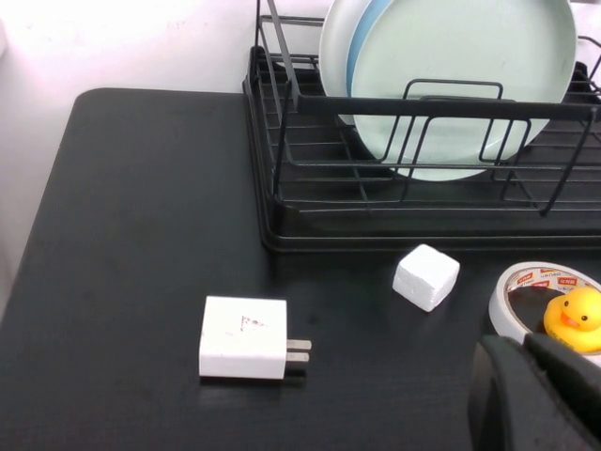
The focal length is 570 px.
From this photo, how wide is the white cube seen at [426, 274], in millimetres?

around 44 millimetres

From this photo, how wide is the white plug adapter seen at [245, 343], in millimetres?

around 68 millimetres

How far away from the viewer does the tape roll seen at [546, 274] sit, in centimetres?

around 44.3 centimetres

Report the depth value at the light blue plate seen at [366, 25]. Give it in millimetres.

around 450 millimetres

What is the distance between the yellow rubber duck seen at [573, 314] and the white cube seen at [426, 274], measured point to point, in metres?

around 0.099 metres

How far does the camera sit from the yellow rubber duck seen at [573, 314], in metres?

around 0.386 metres

